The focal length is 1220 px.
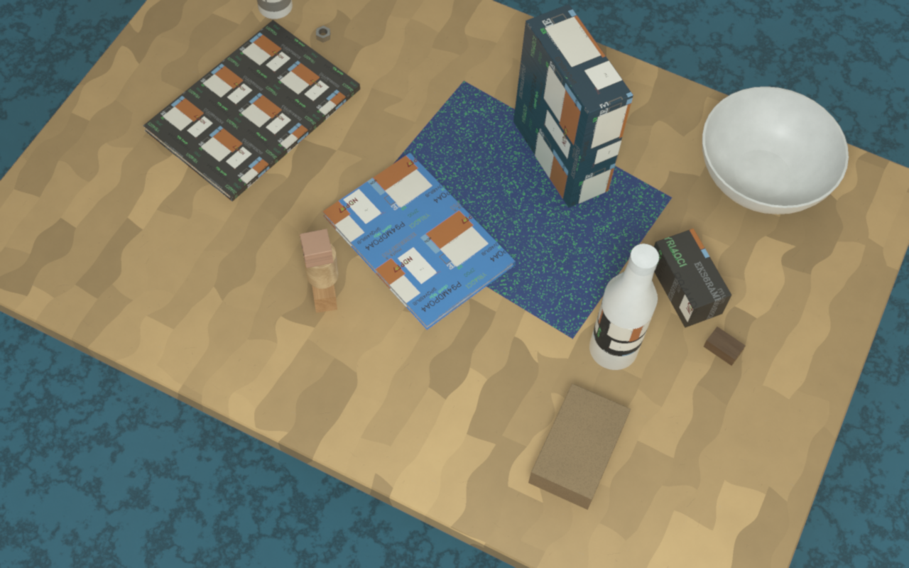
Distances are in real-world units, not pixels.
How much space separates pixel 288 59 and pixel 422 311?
43.0 centimetres

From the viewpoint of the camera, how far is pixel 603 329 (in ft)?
4.655

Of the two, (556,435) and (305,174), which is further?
(305,174)

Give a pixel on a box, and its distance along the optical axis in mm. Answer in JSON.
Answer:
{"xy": [579, 446], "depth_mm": 1400}

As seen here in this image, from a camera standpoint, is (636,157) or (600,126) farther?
(636,157)

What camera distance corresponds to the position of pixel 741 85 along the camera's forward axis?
8.947ft

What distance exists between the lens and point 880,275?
5.128 feet

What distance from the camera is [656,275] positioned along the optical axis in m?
1.551

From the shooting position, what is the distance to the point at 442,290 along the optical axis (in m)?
1.521

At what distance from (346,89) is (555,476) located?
0.617m

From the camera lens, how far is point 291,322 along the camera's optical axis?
1.507m

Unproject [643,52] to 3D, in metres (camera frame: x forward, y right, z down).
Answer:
(2.763, 0.427, -0.524)

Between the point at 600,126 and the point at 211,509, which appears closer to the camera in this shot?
the point at 600,126

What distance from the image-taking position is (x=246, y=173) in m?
1.593

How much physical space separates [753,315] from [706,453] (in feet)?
0.653

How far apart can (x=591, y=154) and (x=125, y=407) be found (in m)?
1.212

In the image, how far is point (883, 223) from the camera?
5.250 ft

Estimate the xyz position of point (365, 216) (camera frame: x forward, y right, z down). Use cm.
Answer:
(156.8, -11.5, -8.7)
